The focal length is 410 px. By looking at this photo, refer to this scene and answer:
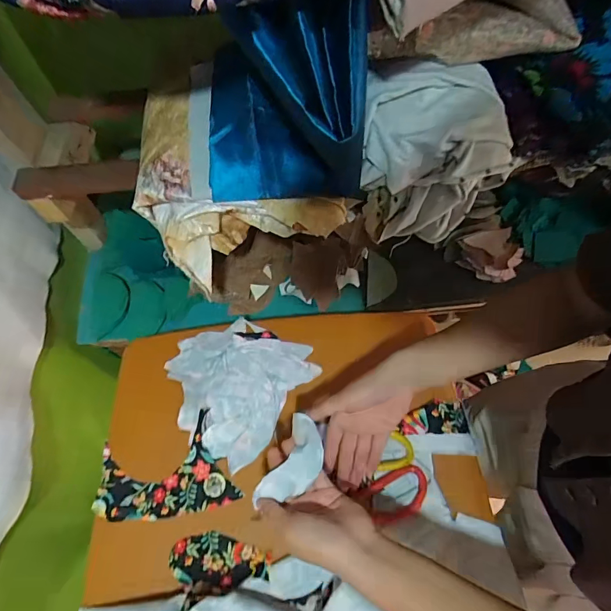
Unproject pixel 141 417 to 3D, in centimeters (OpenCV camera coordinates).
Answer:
(-22.8, 15.5, 56.9)

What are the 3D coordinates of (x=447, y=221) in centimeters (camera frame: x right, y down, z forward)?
(18.8, -11.1, 54.5)

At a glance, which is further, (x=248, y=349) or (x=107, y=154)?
(x=107, y=154)

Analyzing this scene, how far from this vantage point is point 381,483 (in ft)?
1.666

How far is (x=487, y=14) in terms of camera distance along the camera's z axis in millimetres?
431

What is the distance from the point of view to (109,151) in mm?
926

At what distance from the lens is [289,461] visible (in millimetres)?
401

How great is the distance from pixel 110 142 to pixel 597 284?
933 millimetres

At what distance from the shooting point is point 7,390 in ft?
1.958

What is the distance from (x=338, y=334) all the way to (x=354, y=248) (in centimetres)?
20.2

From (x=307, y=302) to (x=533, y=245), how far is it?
41.5cm

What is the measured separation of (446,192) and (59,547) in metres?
0.871

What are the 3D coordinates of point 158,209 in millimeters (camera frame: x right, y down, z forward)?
(-178, -116, 497)

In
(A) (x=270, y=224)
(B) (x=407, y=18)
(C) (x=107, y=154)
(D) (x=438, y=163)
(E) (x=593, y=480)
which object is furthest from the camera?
(C) (x=107, y=154)

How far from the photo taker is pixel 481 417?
2.003ft

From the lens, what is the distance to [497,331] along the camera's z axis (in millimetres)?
418

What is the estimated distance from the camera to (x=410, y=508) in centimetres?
49.2

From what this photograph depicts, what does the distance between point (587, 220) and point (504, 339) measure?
504mm

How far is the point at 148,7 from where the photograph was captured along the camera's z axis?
302 mm

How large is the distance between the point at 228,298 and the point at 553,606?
1.977 feet

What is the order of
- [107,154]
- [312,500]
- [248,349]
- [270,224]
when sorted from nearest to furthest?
1. [312,500]
2. [270,224]
3. [248,349]
4. [107,154]

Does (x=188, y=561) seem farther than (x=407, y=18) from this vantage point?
Yes

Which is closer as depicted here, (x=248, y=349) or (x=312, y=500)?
(x=312, y=500)
